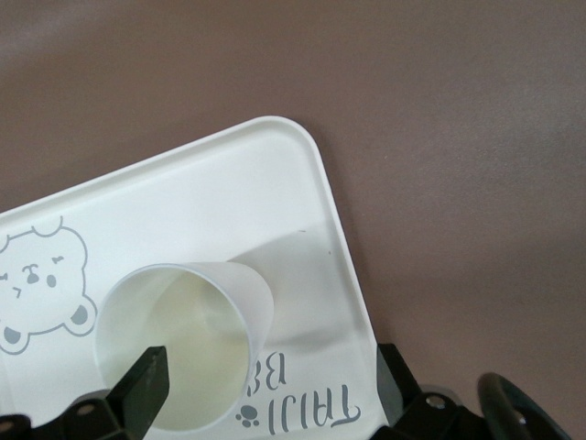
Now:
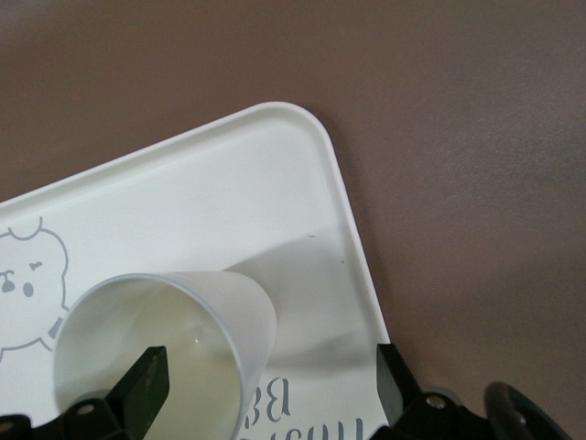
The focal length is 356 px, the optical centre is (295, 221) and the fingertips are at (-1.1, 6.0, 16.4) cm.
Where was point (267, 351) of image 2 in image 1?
[266, 330]
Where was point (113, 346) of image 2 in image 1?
[137, 331]
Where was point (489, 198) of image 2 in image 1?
[452, 198]
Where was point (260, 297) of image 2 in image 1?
[260, 284]
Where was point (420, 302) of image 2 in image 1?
[395, 286]
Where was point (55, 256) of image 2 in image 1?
[75, 250]
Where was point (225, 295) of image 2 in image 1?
[231, 282]
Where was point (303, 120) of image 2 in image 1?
[294, 131]
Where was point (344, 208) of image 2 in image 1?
[331, 207]
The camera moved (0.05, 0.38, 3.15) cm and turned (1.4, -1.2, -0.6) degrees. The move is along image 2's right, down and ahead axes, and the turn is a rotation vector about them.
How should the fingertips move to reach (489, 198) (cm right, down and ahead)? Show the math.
In image 1: (452, 198)
Lens distortion: small
Without the rotation = (452, 198) rotated by (-1.4, 1.2, 0.6) degrees = (461, 208)
Disparity in x = 461 − 489 = -28 px
Pixels from centre = 461 − 295 = 166 px
Depth = (focal length × move right − pixels from centre × move ahead) ÷ disparity = (356 × 0.05 − 166 × 3.15) ÷ (-28) = (17.8 − 522.9) ÷ (-28) = -505.1 ÷ (-28) = 18.0 cm
Right of the camera = (x − centre x) × depth ÷ focal length = (489 − 295) × 18.0 ÷ 356 = 9.8 cm
Down from the camera = (y − centre y) × depth ÷ focal length = (198 − 221) × 18.0 ÷ 356 = -1.2 cm
Offset = (right, down, depth) − fingertips = (9.8, -1.2, 18.0) − (-1.1, 6.0, 16.4) = (10.9, -7.2, 1.6) cm
Would closing now pinch that exact spot? no
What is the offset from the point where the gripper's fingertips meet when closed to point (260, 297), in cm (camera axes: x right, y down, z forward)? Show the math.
In image 1: (260, 284)
Lens distortion: small
Without the rotation = (260, 284) rotated by (-1.4, 1.2, 0.6) degrees = (267, 293)
Disparity in x = 267 − 260 = 7 px, too small to triangulate
Depth by eye ≈ 18.4 cm
Right of the camera = (x − centre x) × depth ÷ focal length = (260 − 295) × 18.4 ÷ 356 = -1.8 cm
Down from the camera = (y − centre y) × depth ÷ focal length = (297 − 221) × 18.4 ÷ 356 = 3.9 cm
Offset = (right, down, depth) − fingertips = (-1.8, 3.9, 18.4) − (-1.1, 6.0, 16.4) = (-0.7, -2.1, 2.0) cm
Would closing now pinch that exact spot? no
